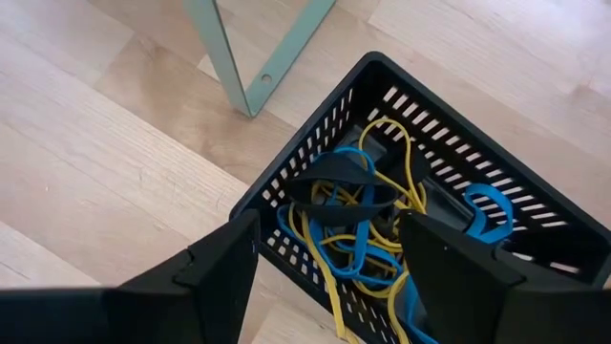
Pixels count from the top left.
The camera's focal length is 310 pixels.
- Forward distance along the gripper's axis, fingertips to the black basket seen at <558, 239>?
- 4.5 centimeters
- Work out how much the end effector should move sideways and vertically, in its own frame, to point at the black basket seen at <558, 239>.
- right 12.5 centimeters, down 3.6 centimeters
